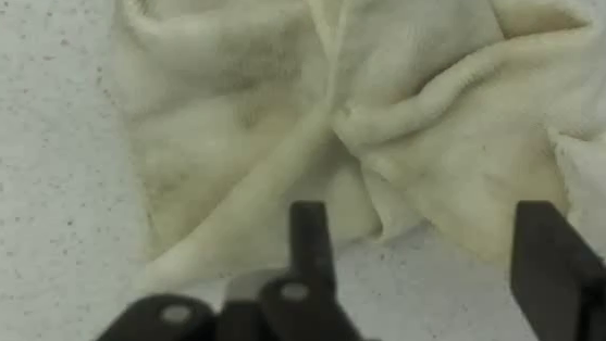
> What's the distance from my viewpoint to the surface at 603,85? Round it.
roughly 0.29m
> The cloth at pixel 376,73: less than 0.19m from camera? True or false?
false
